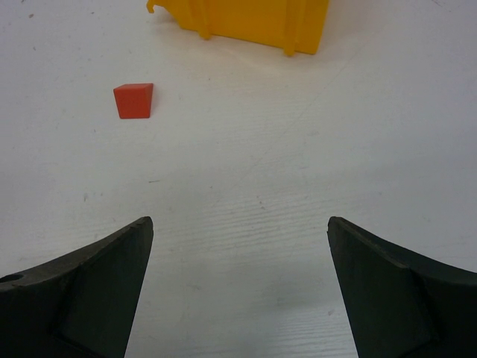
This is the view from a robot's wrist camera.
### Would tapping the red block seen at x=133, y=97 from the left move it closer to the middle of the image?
yes

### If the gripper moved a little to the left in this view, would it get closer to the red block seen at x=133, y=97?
yes

